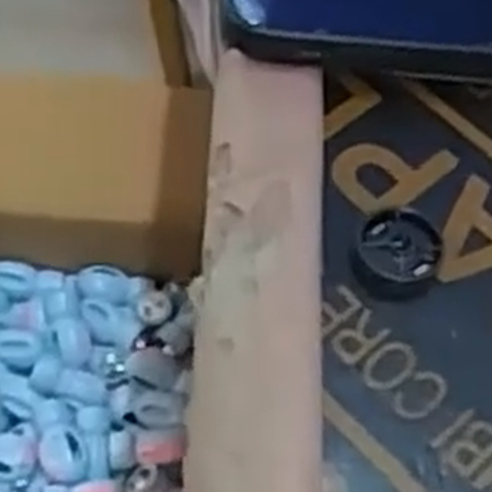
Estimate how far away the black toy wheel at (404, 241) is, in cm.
32.1
